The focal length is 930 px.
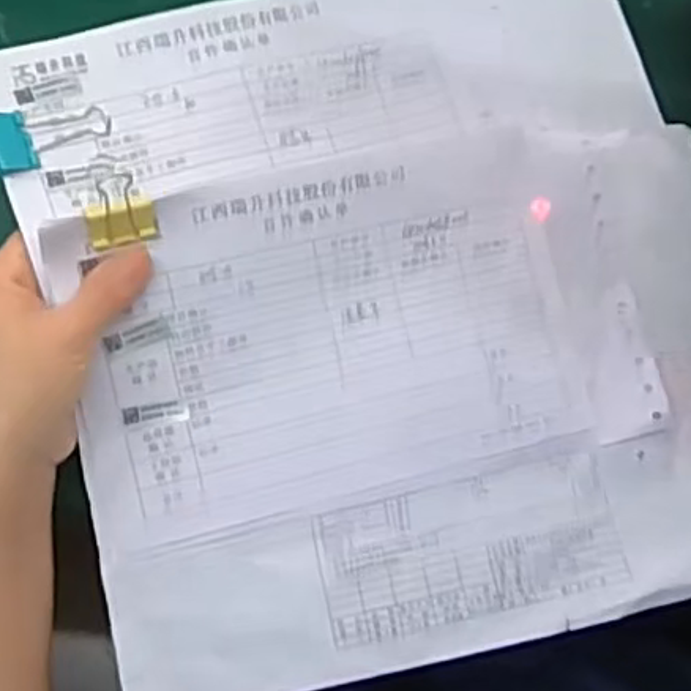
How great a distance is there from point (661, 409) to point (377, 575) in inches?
5.53

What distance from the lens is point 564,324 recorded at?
0.409 meters

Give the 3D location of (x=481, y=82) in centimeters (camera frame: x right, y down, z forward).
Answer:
(6.4, -12.3, 43.1)

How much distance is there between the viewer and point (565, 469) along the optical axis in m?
0.401

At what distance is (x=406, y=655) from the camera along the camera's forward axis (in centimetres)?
38.3

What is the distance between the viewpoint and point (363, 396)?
0.400m

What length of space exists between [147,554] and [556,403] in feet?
0.598

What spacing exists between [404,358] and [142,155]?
0.138m

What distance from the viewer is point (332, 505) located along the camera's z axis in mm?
392

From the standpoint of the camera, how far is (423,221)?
15.94 inches

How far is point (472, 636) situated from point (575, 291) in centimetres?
15.5

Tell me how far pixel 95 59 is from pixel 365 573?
9.49 inches

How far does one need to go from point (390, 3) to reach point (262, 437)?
0.207 m

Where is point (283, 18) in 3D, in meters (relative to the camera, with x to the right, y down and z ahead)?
(-0.027, -0.145, 0.411)

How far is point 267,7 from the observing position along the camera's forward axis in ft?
1.345

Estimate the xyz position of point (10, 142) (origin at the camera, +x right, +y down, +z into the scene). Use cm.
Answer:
(-13.2, -8.0, 37.1)

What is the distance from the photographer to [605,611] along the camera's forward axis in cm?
38.5

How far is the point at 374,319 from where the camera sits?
15.83 inches
